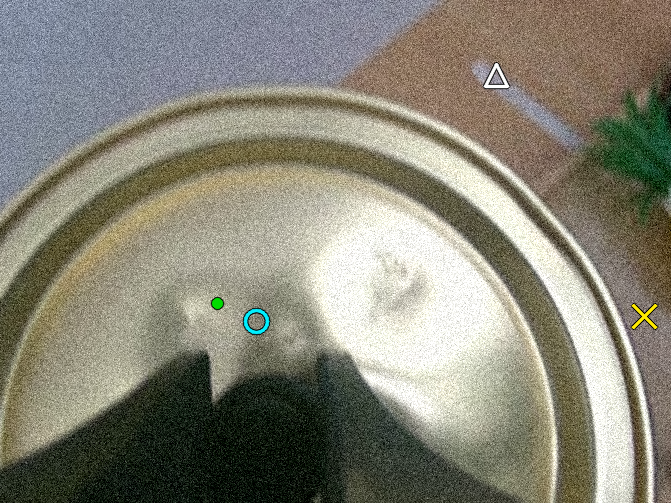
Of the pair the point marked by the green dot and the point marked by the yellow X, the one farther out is the point marked by the yellow X.
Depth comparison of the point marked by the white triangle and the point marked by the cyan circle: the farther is the point marked by the white triangle.
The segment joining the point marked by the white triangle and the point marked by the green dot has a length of 30.9 cm.
